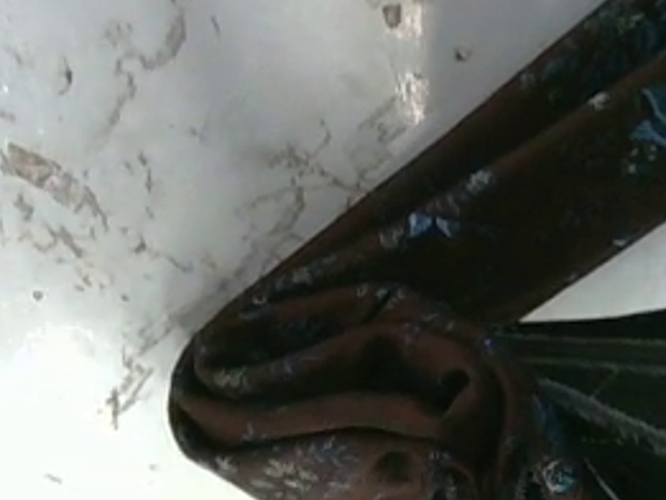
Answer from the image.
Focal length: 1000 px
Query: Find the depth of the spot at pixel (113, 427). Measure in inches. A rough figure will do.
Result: It's 7 inches away.
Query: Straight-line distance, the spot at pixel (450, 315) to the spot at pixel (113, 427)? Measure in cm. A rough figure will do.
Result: About 7 centimeters, straight-line.
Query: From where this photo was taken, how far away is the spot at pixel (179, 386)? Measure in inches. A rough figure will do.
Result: Roughly 7 inches.
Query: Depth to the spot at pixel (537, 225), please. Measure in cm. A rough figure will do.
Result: 16 centimeters from the camera.
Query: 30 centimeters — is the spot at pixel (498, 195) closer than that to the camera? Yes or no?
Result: yes
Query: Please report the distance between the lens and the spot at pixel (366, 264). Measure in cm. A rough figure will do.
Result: It's roughly 16 centimeters from the lens.
